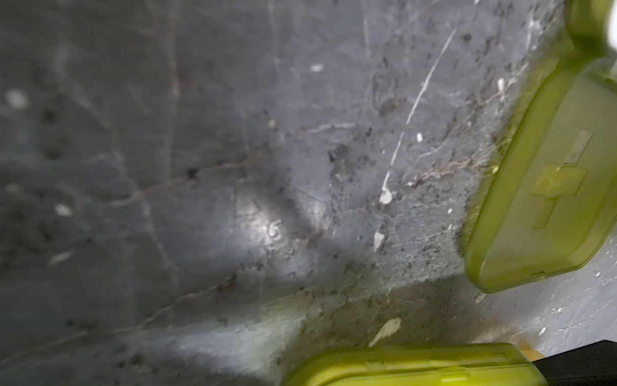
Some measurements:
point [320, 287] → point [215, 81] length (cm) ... 5
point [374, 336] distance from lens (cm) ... 11
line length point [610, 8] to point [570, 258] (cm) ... 10
